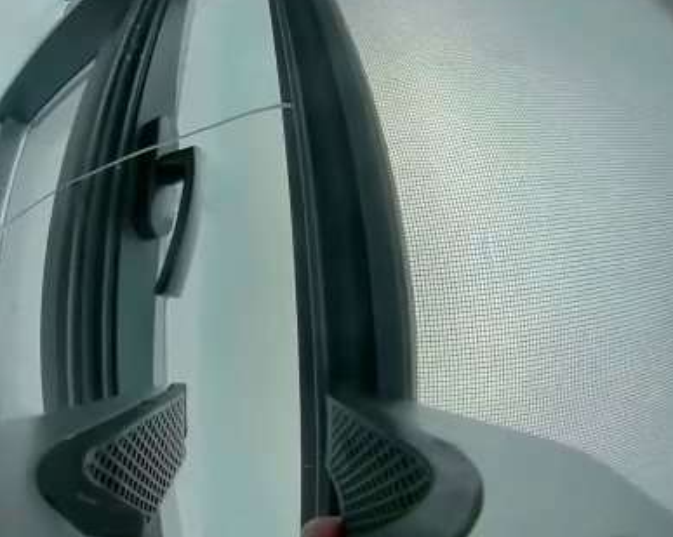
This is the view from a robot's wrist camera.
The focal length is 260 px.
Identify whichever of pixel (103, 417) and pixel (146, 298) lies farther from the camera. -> pixel (146, 298)
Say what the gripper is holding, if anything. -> Nothing
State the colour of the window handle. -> Black
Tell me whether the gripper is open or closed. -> Open
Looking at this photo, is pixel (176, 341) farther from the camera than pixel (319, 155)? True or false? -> true
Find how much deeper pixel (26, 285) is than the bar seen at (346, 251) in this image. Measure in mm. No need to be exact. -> 149
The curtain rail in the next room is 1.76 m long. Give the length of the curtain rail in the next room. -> 1.76 m
